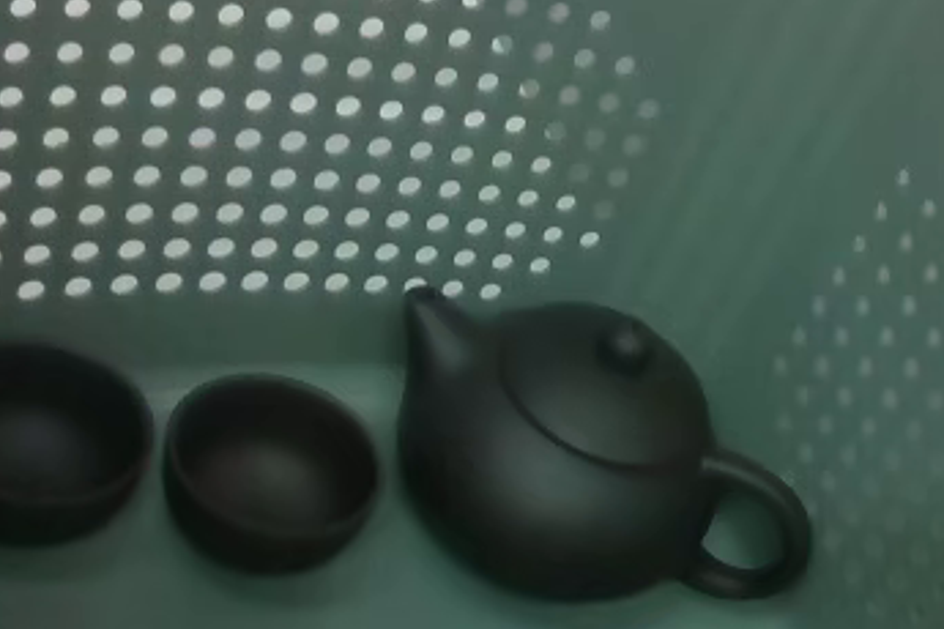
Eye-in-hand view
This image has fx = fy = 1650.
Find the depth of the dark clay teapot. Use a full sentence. Relative to the camera, the dark clay teapot sits at a depth of 0.375 metres.
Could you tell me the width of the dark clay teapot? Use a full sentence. For the dark clay teapot, the width is 0.081 metres.
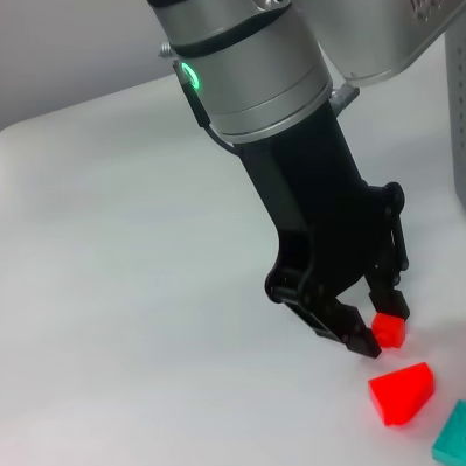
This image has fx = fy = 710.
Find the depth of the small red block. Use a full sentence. Relative to the camera, the small red block sits at a depth of 0.385 metres.
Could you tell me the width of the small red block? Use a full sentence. For the small red block, the width is 0.017 metres.
